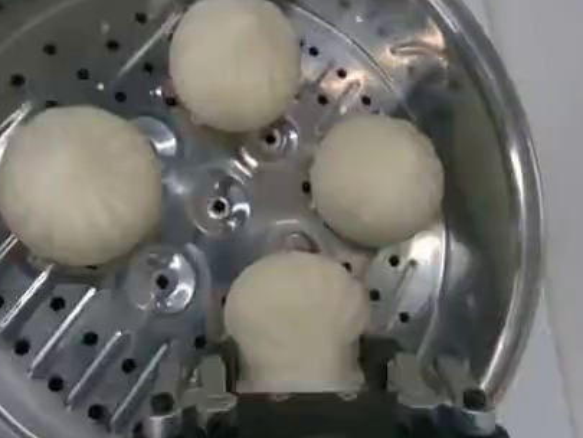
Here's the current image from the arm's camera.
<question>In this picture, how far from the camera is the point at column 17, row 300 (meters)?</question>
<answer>0.22 m</answer>
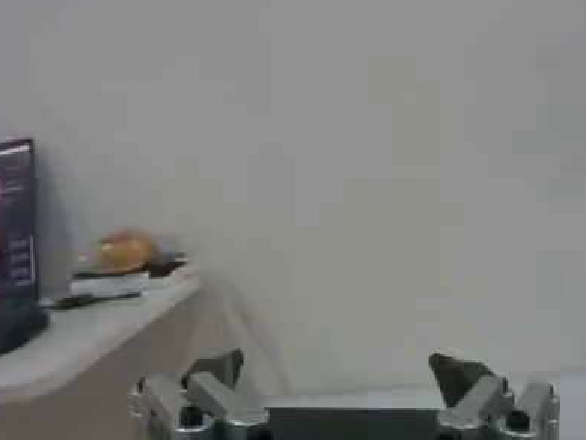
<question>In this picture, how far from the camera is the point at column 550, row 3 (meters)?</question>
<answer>0.59 m</answer>
